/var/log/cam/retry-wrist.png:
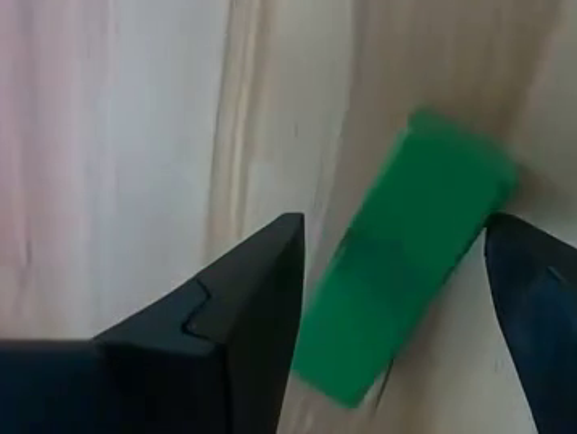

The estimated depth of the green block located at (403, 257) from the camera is 112mm.
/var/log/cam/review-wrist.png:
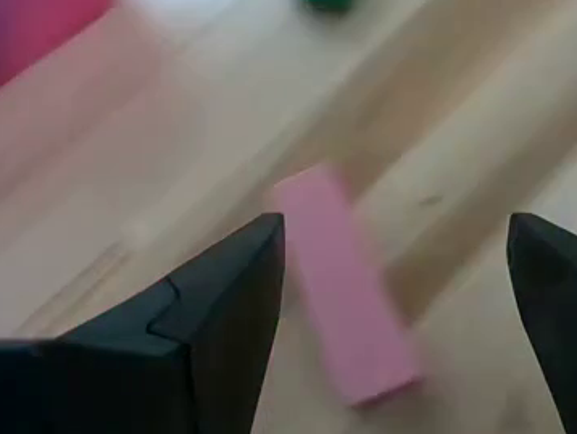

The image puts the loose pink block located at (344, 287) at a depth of 165mm.
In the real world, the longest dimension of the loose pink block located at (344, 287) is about 75mm.
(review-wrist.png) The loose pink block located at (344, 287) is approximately 26mm in width.
